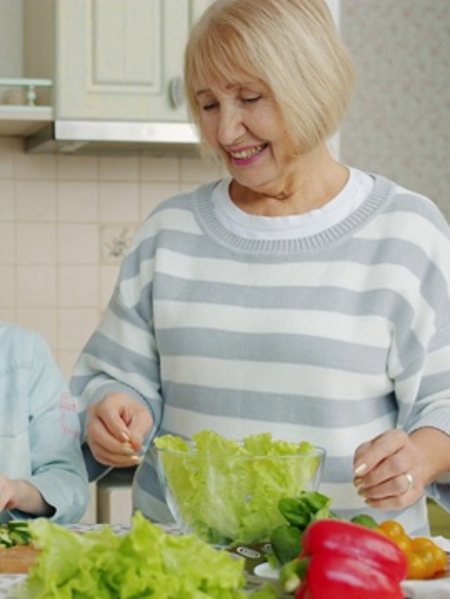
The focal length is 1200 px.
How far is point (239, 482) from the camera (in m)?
1.104
